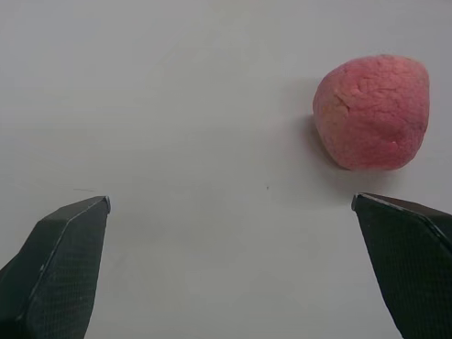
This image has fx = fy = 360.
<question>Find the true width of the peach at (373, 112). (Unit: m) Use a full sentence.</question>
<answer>The estimated width of the peach at (373, 112) is 0.06 meters.</answer>
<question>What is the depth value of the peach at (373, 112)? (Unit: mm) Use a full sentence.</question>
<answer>The peach at (373, 112) appears at a camera distance of 179 millimeters.</answer>
